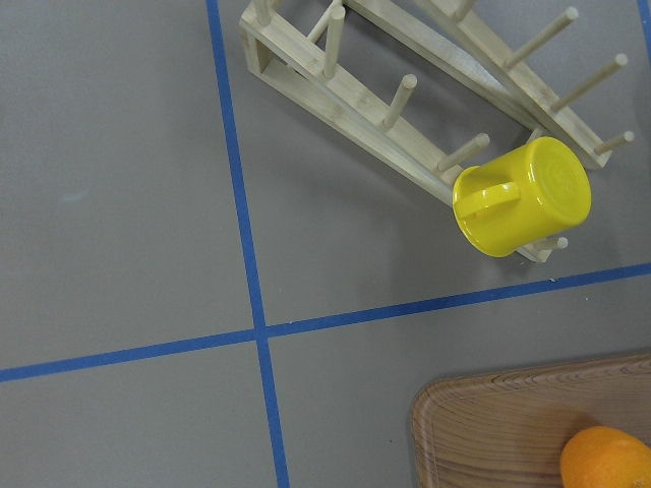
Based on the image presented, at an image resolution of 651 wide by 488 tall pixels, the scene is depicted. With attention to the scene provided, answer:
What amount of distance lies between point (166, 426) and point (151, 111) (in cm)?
27.6

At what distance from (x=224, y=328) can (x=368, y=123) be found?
0.695 feet

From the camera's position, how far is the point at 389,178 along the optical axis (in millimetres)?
427

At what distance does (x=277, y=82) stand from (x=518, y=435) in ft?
1.22

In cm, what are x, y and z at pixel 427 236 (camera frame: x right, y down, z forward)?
(9.2, -0.9, 42.6)

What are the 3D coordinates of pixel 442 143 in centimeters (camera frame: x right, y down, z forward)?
(10.7, -9.3, 43.0)

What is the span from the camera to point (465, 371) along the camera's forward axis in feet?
1.38

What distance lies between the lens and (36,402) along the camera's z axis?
1.309 feet

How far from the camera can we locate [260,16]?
32.7cm

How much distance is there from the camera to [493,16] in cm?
44.1

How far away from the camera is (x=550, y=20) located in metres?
0.44

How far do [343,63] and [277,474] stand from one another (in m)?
0.37

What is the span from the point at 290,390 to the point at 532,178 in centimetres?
25.9

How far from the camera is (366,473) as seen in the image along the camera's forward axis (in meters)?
0.41

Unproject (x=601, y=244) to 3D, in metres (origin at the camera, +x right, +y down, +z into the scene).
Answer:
(0.254, -0.001, 0.434)

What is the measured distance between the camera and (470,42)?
376 millimetres

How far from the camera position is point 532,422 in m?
0.41

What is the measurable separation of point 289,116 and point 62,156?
0.663 feet
